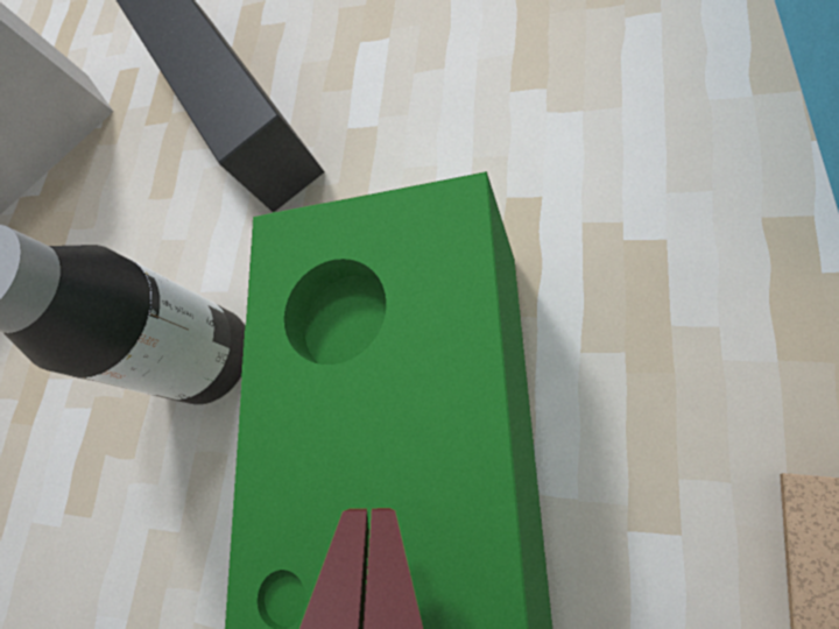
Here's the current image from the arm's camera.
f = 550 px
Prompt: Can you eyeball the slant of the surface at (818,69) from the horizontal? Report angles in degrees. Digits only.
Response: 90

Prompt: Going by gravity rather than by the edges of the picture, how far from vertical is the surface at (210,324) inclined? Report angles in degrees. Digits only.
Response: 0

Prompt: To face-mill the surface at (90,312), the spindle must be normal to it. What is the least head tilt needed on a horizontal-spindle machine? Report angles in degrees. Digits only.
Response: 26

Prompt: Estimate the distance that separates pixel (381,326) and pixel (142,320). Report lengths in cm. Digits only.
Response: 9.0

